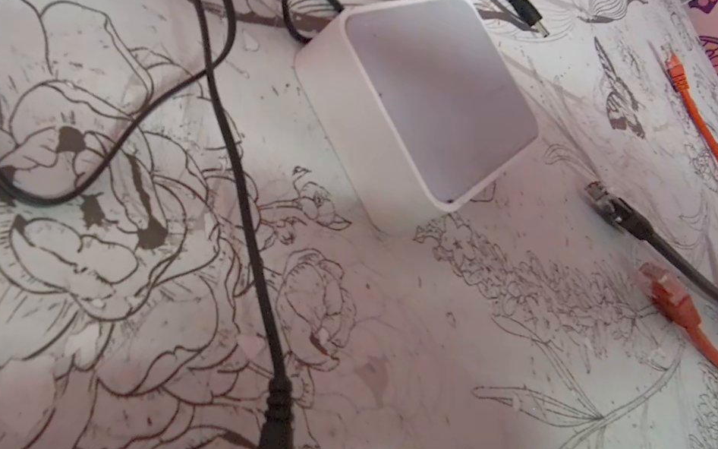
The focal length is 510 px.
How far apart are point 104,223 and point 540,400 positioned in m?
0.172

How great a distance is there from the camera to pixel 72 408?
91mm

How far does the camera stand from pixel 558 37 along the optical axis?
0.389 m

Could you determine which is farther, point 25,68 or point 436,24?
point 436,24

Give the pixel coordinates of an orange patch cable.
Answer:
(670, 301)

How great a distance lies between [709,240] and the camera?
17.62 inches

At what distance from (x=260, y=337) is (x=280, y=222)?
0.108 ft

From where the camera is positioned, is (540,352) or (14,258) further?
(540,352)

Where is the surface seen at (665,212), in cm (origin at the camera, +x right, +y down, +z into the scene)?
(18.5, -0.9, 40.4)

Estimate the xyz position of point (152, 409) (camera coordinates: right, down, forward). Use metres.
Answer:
(-0.044, 0.037, 0.104)

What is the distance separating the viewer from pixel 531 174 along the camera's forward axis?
11.14 inches

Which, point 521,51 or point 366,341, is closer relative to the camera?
point 366,341

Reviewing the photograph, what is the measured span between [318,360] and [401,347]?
36 millimetres

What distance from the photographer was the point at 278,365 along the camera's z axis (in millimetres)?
131

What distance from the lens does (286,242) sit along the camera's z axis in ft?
0.486

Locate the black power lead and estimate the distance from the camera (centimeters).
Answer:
(244, 197), 14.1 centimeters

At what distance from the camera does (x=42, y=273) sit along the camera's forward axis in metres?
0.093

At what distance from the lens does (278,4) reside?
0.595ft

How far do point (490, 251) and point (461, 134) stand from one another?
0.055m
